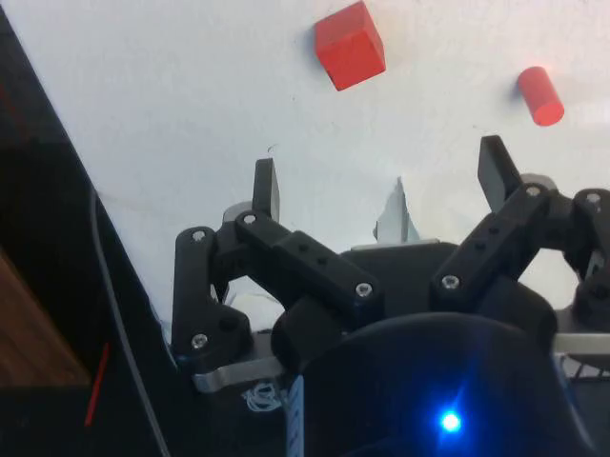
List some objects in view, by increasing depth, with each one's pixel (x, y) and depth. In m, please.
red cube: [349, 46], 0.508 m
red cylinder: [545, 107], 0.545 m

